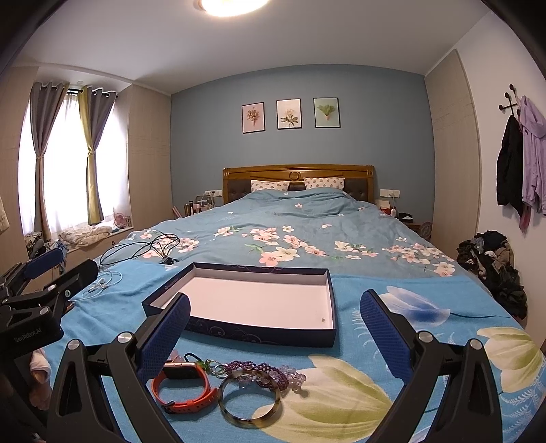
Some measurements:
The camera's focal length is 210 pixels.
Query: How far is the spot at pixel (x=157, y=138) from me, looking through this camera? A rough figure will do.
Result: 2.38 m
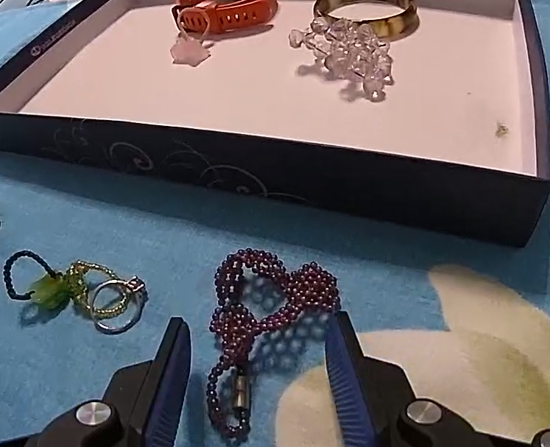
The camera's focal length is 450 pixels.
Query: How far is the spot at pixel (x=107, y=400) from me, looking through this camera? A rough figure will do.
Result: 0.08 m
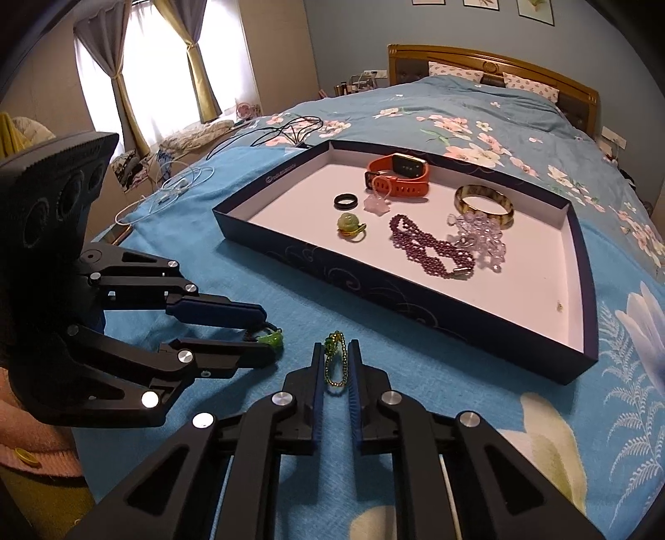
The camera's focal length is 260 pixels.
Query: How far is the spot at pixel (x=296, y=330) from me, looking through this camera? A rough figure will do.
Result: 0.15 m
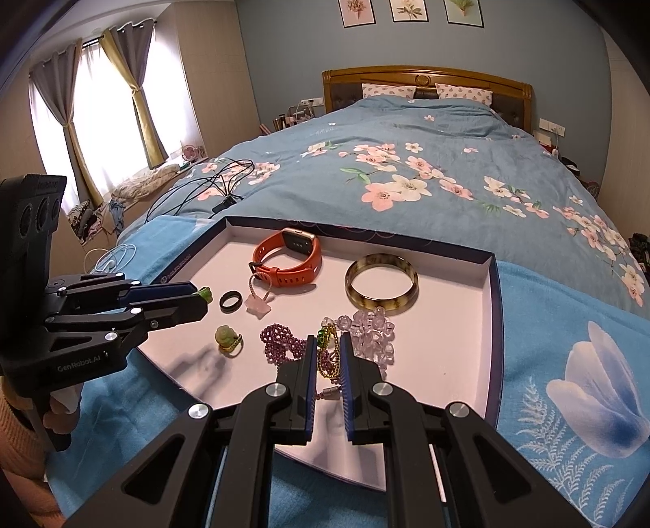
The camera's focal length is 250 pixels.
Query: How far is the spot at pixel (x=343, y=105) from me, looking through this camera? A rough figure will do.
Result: 1.81 m
